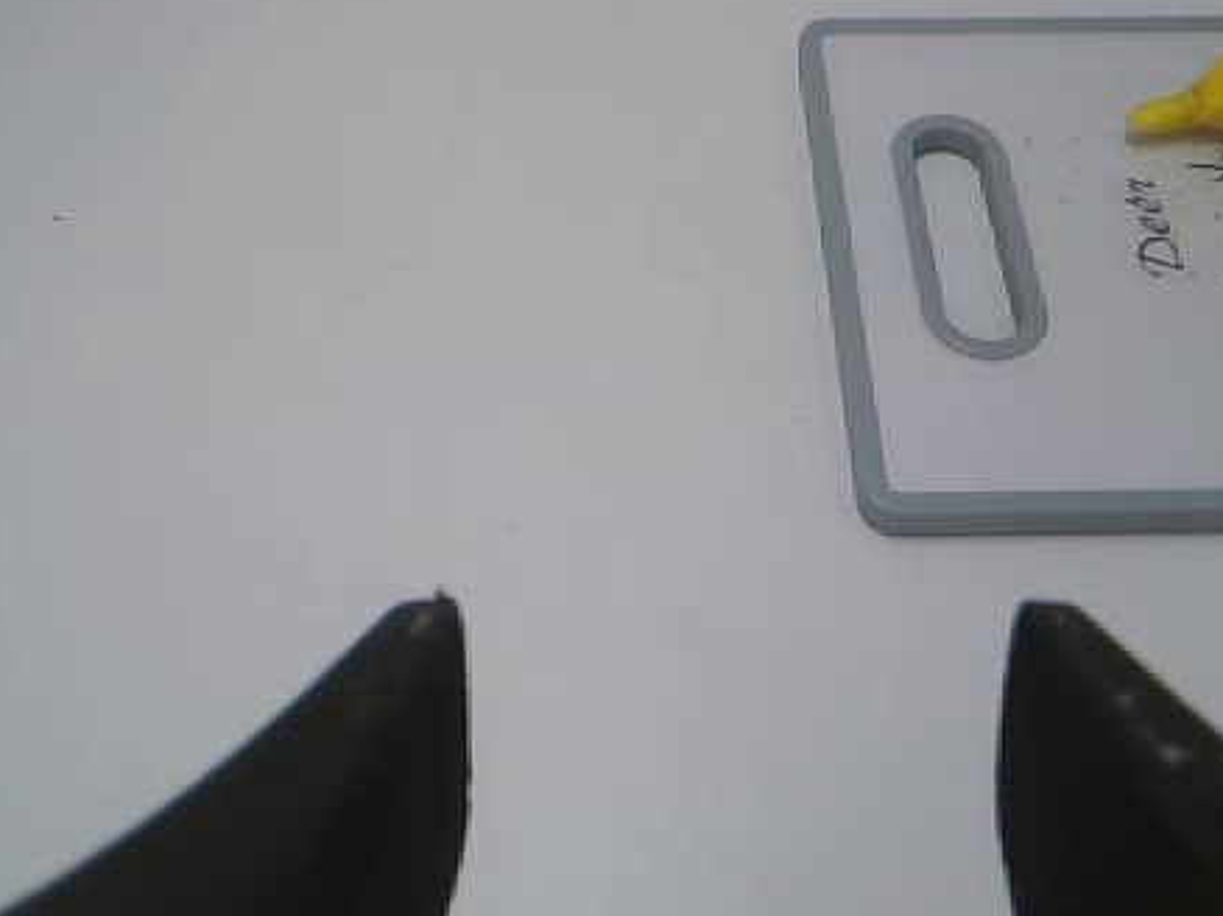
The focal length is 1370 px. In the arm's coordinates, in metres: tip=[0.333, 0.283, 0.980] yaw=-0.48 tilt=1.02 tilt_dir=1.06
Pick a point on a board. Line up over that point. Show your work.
Board: pixel (1151, 509)
Spot straight below the gripper: below the image
Gap right in the image: about 0.136 m
Gap up in the image: about 0.160 m
Image right, in the arm's axes = (cos(yaw), sin(yaw)) = (cos(-0.48), sin(-0.48)) = (0.887, -0.462)
Image up, in the arm's axes = (-sin(yaw), cos(yaw)) = (0.462, 0.887)
Move = gap right * image right + gap up * image up = 0.136 * (0.887, -0.462) + 0.160 * (0.462, 0.887) = (0.195, 0.079) m
New position = tip + move = (0.333, 0.283) + (0.195, 0.079) = (0.528, 0.362) m
Distance to move = sqrt(0.195^2 + 0.079^2) = 0.210 m
Lined up before moving (within 0.02 m)? 0.210 >= 0.02, so no
